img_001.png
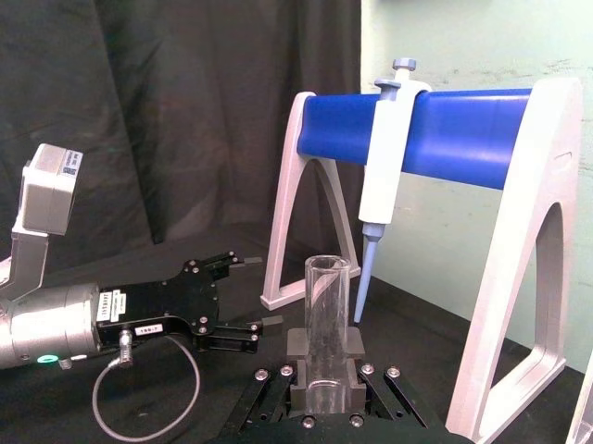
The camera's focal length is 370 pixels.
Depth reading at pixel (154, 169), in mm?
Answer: 693
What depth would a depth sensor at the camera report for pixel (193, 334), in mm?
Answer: 297
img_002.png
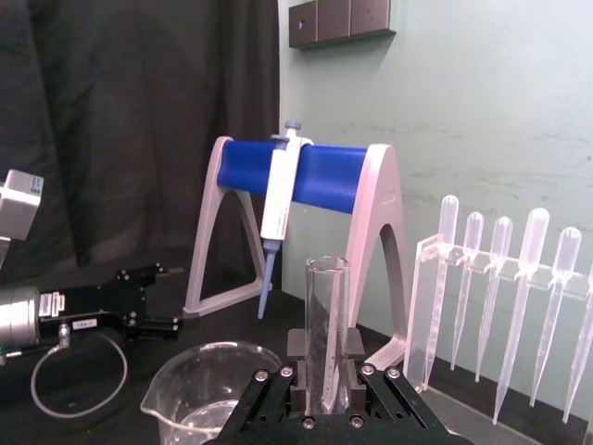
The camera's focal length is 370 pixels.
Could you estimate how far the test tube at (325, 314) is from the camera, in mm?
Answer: 137
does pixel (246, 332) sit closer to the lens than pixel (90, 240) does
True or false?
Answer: True.
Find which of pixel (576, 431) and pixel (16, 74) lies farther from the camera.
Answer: pixel (16, 74)
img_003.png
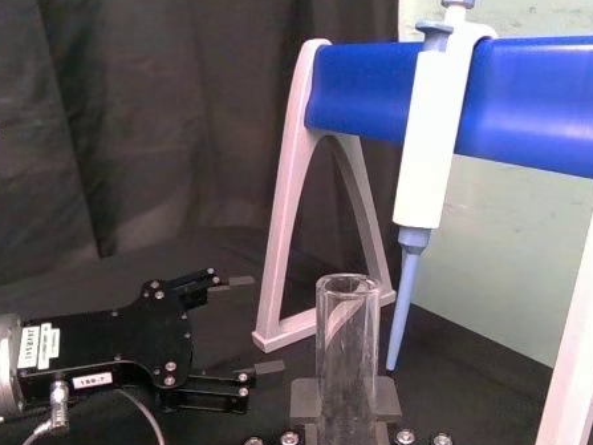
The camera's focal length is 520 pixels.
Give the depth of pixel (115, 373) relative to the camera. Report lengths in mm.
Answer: 305
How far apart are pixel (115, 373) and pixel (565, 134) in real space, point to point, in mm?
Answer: 280
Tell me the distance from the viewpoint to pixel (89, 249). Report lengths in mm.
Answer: 726
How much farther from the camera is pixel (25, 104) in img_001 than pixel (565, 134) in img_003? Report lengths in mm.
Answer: 282
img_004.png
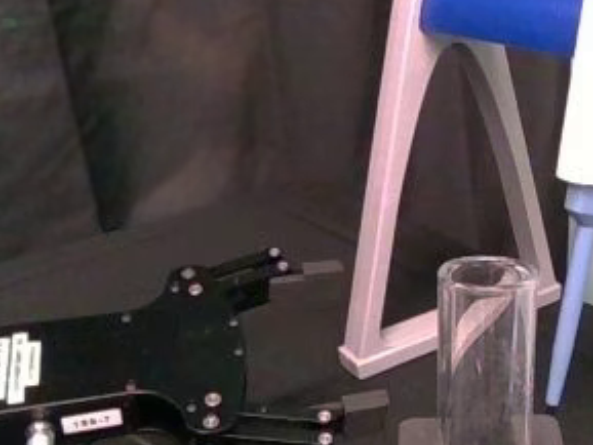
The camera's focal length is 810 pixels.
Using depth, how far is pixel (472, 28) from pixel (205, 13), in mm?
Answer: 391
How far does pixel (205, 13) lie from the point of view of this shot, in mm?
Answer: 742
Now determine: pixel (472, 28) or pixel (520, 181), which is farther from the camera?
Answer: pixel (520, 181)
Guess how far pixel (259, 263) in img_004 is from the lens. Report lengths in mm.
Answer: 379
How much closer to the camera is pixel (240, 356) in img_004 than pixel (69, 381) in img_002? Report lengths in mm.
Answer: 94
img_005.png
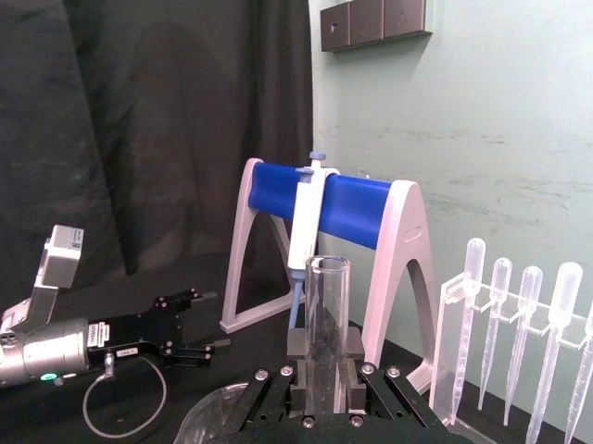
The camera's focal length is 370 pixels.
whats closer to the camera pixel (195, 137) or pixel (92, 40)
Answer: pixel (92, 40)
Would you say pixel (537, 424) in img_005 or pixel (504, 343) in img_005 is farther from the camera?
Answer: pixel (504, 343) in img_005
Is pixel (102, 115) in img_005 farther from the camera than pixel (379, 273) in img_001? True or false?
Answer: False.
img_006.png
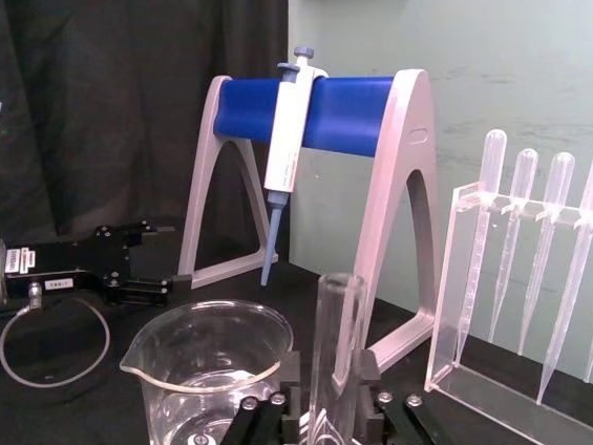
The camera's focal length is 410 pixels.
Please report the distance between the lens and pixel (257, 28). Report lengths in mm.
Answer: 840
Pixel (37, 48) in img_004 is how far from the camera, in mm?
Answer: 687
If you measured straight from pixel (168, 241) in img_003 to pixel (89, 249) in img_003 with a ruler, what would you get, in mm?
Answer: 111
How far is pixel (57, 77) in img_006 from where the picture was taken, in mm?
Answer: 687
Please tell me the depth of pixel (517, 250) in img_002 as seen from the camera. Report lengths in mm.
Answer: 658
